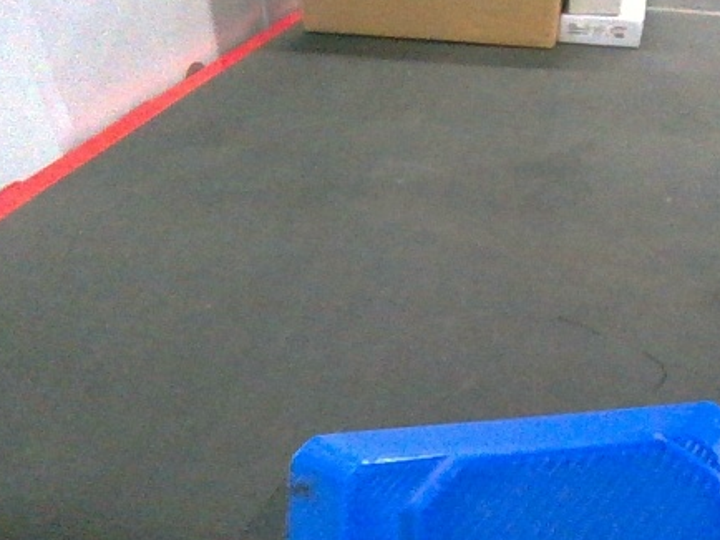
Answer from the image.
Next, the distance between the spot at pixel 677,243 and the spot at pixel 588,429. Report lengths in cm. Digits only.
60.3
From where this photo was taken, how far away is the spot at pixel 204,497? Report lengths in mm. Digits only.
407
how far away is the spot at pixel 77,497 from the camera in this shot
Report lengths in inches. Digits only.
16.6
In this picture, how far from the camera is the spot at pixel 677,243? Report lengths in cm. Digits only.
59.8
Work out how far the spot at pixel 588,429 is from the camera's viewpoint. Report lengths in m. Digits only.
0.063
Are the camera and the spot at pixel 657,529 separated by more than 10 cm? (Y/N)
N
